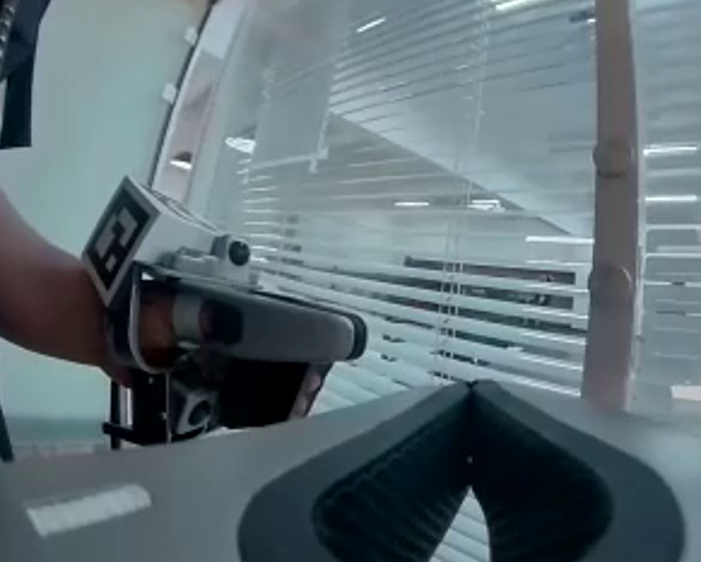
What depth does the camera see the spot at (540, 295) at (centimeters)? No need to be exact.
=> approx. 29 cm
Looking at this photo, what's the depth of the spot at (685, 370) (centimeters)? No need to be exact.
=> approx. 19 cm
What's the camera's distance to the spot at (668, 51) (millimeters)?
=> approx. 185 mm
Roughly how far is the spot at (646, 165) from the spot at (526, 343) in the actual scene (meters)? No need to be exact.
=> approx. 0.19 m
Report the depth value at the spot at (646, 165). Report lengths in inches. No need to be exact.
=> approx. 8 in
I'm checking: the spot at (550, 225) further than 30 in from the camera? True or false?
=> false
